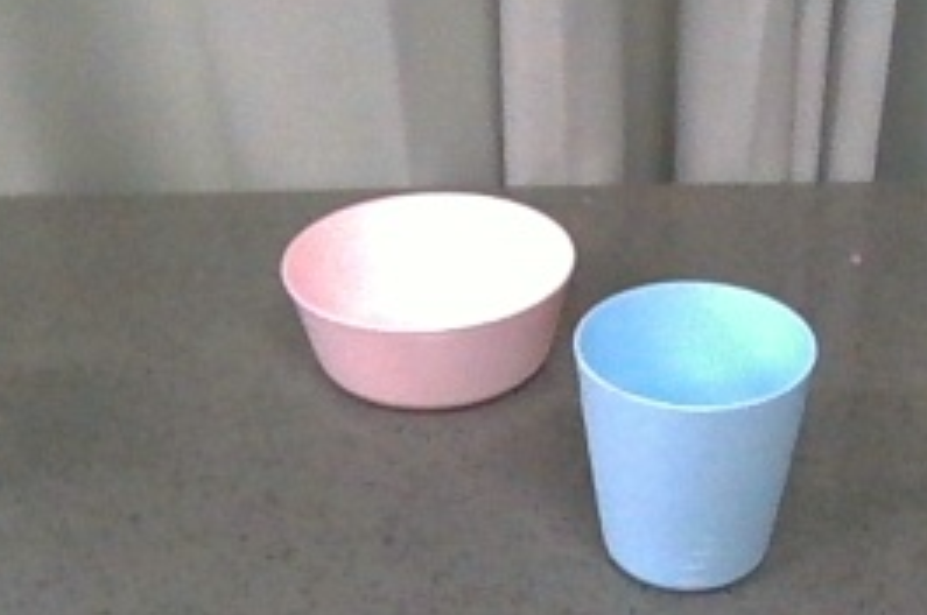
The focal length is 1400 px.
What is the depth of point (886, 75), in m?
0.716
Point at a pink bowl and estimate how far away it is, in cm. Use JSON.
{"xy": [432, 291], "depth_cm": 63.0}
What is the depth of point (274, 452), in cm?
54.1
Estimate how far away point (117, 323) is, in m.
0.627
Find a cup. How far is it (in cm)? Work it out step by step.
Location: (694, 368)
Endpoints: (696, 284), (696, 588)
Apparent size = 588 − 284 = 304 px
True size ≈ 10.4 cm
Depth = focal length × true size / apparent size = 1400 × 10.4 / 304 = 47.9 cm
